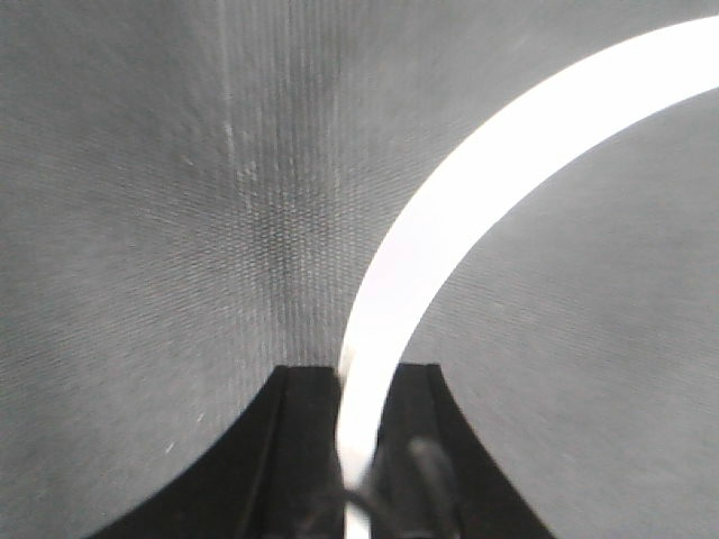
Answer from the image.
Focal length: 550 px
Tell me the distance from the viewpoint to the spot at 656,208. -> 7.5 in.
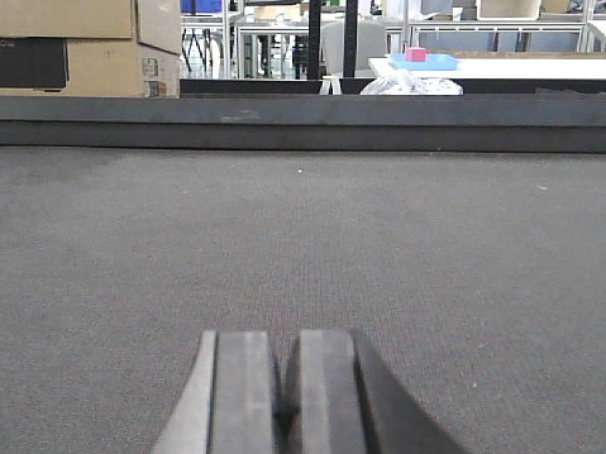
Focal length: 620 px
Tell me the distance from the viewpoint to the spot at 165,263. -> 22.1 in.
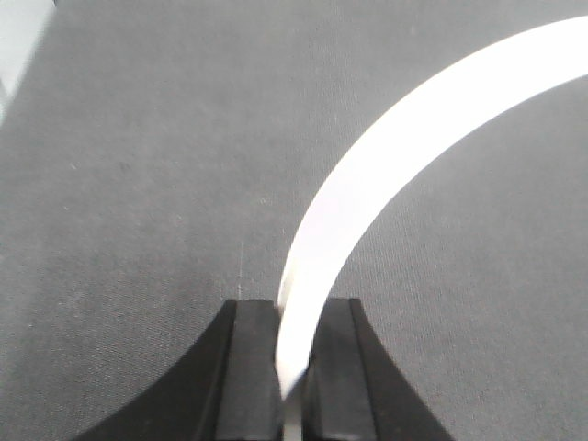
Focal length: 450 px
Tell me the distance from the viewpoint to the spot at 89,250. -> 14.8 in.
